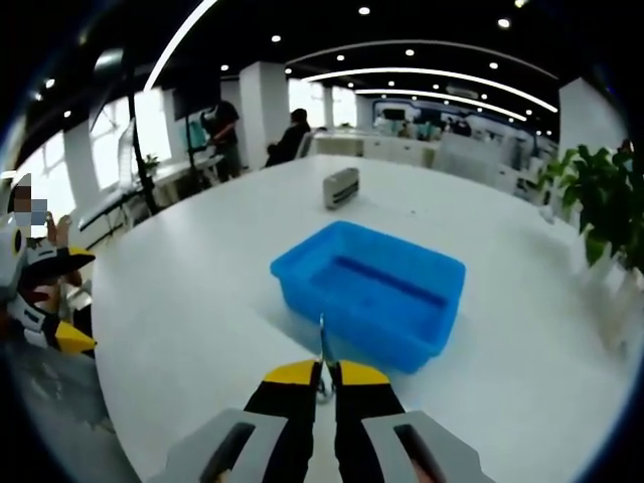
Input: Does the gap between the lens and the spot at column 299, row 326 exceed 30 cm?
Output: No.
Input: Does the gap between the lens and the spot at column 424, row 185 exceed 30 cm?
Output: Yes.
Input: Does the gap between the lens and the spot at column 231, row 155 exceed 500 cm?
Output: No.
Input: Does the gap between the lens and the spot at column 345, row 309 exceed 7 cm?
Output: Yes.
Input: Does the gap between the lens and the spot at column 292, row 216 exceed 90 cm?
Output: No.
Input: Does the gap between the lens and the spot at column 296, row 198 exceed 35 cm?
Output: Yes.
